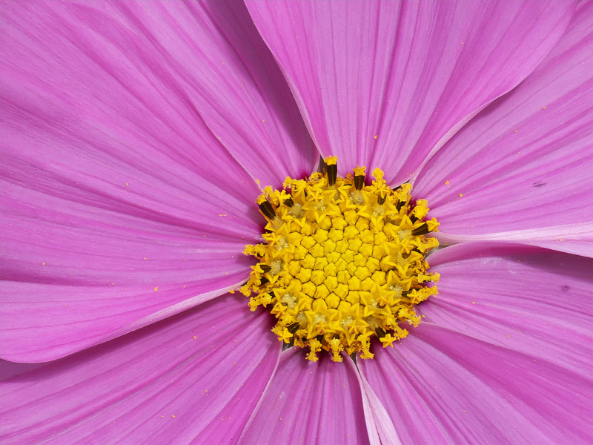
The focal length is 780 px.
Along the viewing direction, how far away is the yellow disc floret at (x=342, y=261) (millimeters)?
Roughly 56 mm.
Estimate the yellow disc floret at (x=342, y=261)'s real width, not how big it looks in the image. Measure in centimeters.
Roughly 1.4 cm.
